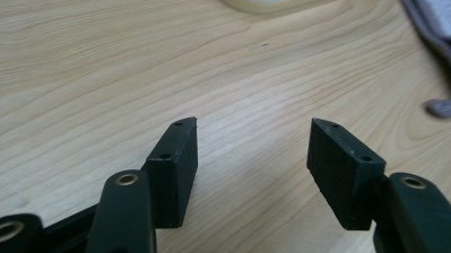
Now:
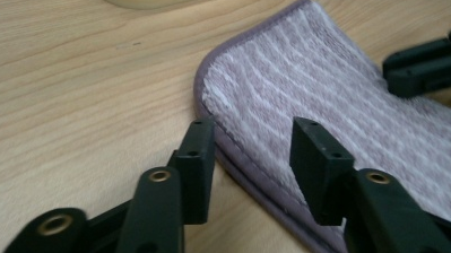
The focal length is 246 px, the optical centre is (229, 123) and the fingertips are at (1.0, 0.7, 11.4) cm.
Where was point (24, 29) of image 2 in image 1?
[175, 30]
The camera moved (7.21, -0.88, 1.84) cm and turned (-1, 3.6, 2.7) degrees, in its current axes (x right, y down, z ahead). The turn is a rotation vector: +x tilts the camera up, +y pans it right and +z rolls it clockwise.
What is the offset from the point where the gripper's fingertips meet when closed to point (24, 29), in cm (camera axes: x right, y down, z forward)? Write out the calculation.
Same point in image 1: (175, 30)
Lens distortion: small
With the camera's turn undone = (175, 30) rotated by (1, -3.6, -2.7) degrees = (154, 27)
Disparity in x = 154 - 24 = 130 px
Pixels from centre = 154 - 229 = -75 px
Depth = (focal length · move right - pixels from centre · move ahead) / disparity = (246 · 7.21 - (-75) · 1.84) / 130 = (1773.66 - (-138)) / 130 = 1911.66 / 130 = 14.7 cm
Right of the camera ≈ -12.4 cm
Down from the camera ≈ -5.7 cm
Offset = (right, down, depth) - fingertips = (-12.4, -5.7, 14.7) - (1.0, 0.7, 11.4) = (-13.4, -6.4, 3.3) cm
Between the fingers? no
